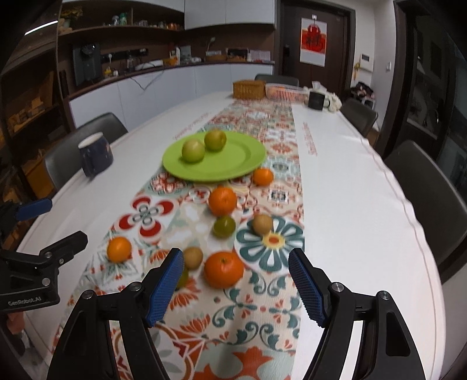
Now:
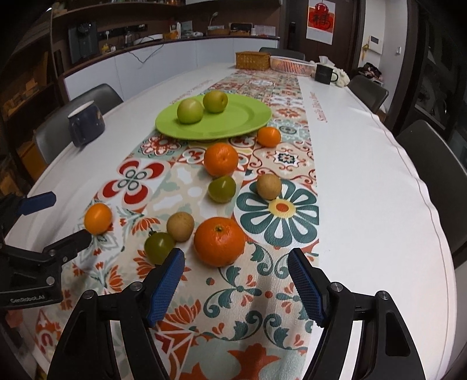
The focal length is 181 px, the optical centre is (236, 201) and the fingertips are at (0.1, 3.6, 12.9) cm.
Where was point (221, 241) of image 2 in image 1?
[225, 269]
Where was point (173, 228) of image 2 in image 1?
[187, 260]
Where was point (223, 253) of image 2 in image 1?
[226, 278]
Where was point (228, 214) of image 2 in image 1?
[230, 247]
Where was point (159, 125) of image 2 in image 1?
[166, 164]
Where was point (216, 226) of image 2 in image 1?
[221, 257]
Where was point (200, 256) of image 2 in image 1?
[208, 280]
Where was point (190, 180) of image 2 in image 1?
[197, 218]
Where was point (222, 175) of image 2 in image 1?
[224, 215]
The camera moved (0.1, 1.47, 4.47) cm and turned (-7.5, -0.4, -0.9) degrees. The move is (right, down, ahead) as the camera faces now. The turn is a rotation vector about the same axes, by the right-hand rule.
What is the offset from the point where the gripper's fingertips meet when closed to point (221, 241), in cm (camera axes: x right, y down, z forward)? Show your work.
In image 1: (225, 269)
Lens distortion: small
Corrected for the turn = (225, 269) rotated by (7.5, 0.4, 0.9) degrees = (226, 243)
Parallax in x = 226 - 221 = 5 px, too small to triangulate
Estimated depth ≈ 13.0 cm
Right of the camera = (x - centre x) × depth / focal length = (221 - 236) × 13.0 / 181 = -1.1 cm
Down from the camera = (y - centre y) × depth / focal length = (241 - 201) × 13.0 / 181 = 2.9 cm
Offset = (right, down, depth) - fingertips = (-1.1, 2.9, 13.0) - (0.1, 3.6, 12.9) = (-1.2, -0.7, 0.1) cm
Would closing now pinch that exact spot? yes
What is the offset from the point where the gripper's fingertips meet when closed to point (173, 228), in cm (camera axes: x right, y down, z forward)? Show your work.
In image 1: (187, 260)
Lens distortion: small
Corrected for the turn = (187, 260) rotated by (7.5, 0.4, 0.9) degrees = (189, 234)
Parallax in x = 189 - 173 = 16 px
Pixels from centre = 189 - 236 = -47 px
Depth = (focal length × move right - pixels from centre × move ahead) / parallax = (181 × 0.1 - (-47) × 4.47) / 16 = (18.1 - (-210.09)) / 16 = 228.19 / 16 = 14.3 cm
Right of the camera ≈ -5.2 cm
Down from the camera ≈ 2.2 cm
Offset = (right, down, depth) - fingertips = (-5.2, 2.2, 14.3) - (0.1, 3.6, 12.9) = (-5.3, -1.4, 1.4) cm
Would closing now pinch that exact spot? no
